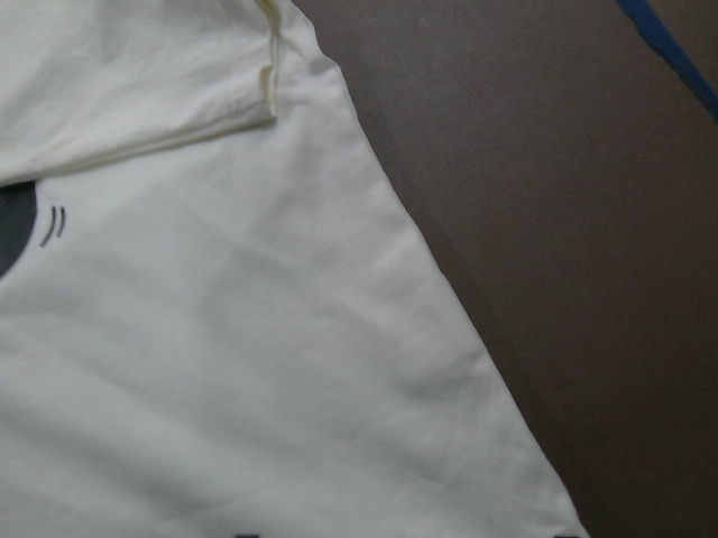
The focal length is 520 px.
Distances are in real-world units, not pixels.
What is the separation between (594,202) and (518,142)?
0.039 meters

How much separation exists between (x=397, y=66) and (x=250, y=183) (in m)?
0.086

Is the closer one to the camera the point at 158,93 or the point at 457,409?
the point at 457,409

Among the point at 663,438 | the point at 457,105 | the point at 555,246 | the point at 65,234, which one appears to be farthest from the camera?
the point at 65,234

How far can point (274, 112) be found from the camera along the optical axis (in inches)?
9.65

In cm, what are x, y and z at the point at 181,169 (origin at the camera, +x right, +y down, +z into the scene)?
(-8.5, -4.6, 24.7)

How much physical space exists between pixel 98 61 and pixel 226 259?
0.137 meters

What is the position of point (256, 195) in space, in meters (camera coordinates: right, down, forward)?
(-0.047, -0.033, 0.236)

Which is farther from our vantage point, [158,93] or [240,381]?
[158,93]

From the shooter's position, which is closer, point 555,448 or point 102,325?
point 555,448

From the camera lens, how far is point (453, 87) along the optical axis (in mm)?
228

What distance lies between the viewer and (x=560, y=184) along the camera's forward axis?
0.208 metres

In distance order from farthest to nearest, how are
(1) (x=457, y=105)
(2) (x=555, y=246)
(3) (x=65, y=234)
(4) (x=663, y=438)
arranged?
(3) (x=65, y=234)
(1) (x=457, y=105)
(2) (x=555, y=246)
(4) (x=663, y=438)

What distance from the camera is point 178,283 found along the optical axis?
9.01 inches

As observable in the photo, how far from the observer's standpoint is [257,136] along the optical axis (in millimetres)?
244

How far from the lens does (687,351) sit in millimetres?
184

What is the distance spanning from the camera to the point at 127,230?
242 mm

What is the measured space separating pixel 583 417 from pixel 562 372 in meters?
0.017

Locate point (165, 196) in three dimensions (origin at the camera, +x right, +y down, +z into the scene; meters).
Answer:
(-0.091, -0.033, 0.243)

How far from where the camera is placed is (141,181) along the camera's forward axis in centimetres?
24.7

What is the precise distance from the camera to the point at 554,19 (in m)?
0.225

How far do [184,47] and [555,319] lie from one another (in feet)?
0.723

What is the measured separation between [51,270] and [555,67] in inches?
9.74
